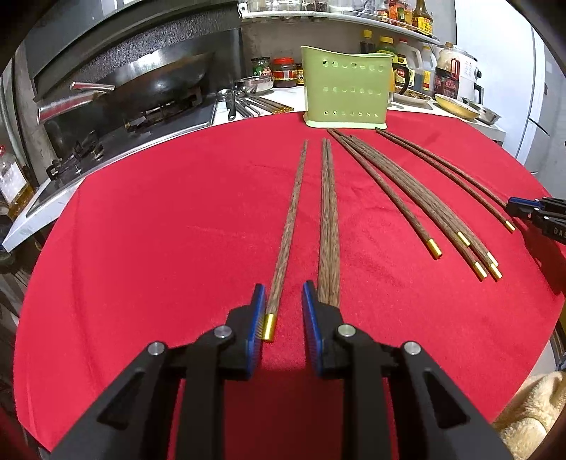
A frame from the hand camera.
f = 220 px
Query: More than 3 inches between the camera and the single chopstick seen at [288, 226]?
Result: yes
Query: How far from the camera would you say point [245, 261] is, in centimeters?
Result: The camera sees point [245, 261] at a depth of 15.1 centimeters.
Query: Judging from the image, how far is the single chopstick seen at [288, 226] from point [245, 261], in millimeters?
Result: As the crow flies, the single chopstick seen at [288, 226] to point [245, 261] is 43 millimeters.
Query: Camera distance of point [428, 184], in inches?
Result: Point [428, 184] lies at roughly 7.8 inches from the camera.
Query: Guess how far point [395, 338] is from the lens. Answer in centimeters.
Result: The camera is separated from point [395, 338] by 10.5 centimeters.
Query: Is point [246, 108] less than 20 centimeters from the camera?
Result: no
